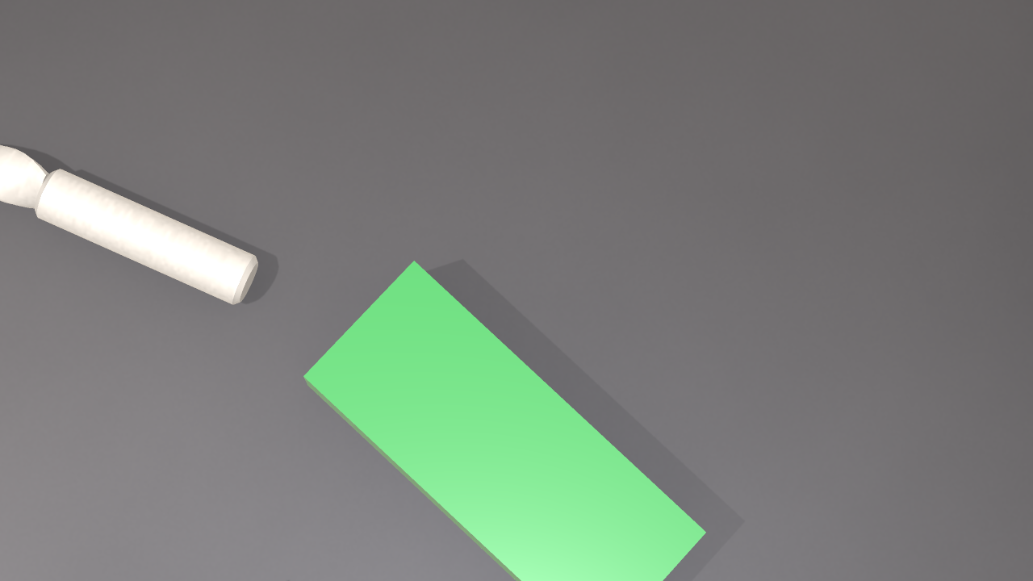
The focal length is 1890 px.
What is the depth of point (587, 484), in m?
0.306
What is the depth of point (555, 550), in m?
0.304
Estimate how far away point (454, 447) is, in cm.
30.5
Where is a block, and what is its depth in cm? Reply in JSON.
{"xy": [496, 444], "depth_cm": 30.6}
